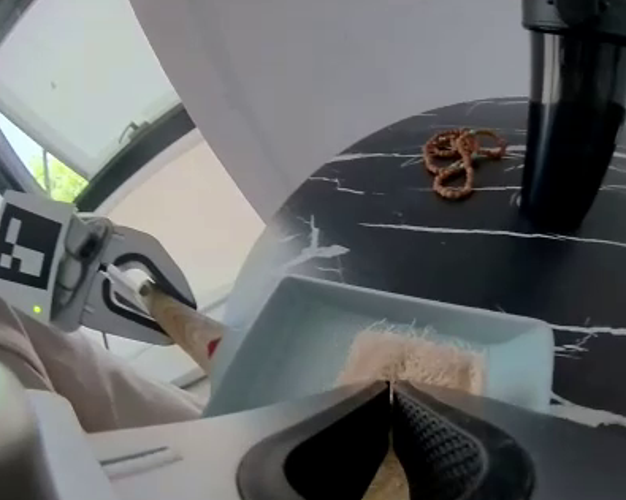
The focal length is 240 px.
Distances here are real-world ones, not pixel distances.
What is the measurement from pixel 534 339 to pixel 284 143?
0.661 meters

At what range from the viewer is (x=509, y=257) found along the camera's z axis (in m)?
0.151

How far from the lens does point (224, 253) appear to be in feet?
4.037

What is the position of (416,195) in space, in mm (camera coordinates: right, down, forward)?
(115, -65, 255)

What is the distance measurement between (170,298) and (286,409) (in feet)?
0.664

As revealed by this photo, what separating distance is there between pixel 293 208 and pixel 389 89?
0.450 metres

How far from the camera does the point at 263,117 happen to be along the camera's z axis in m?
0.584

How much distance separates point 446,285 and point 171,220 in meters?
1.227

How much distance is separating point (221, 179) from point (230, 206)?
12.3 centimetres

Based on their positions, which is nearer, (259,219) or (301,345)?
(301,345)

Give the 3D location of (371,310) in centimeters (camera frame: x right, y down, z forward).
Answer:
(4.2, 4.5, 16.9)

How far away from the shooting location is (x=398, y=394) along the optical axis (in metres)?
0.086

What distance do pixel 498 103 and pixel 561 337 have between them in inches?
18.71

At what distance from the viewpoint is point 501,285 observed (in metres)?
0.141

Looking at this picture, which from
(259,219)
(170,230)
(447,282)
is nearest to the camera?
(447,282)

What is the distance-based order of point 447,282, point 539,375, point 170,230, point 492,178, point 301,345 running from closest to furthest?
point 539,375, point 447,282, point 301,345, point 492,178, point 170,230

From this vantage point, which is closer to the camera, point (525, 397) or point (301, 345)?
point (525, 397)

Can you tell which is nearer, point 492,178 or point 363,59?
point 492,178

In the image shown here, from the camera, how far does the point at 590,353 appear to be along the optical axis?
77mm

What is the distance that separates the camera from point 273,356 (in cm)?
19.5

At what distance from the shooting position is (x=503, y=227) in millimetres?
171

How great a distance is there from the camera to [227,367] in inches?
6.75

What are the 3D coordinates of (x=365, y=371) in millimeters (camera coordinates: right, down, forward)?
(25, 65, 116)
